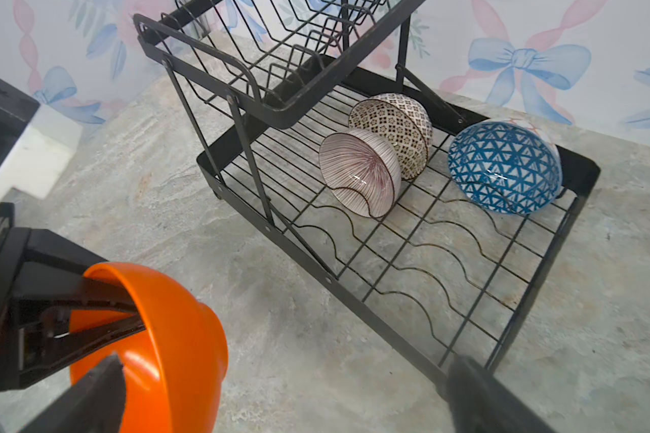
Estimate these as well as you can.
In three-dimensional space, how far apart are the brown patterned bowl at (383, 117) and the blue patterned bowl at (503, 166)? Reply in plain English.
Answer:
I get 164 millimeters.
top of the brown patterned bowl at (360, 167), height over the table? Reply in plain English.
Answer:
Its top is 119 millimeters up.
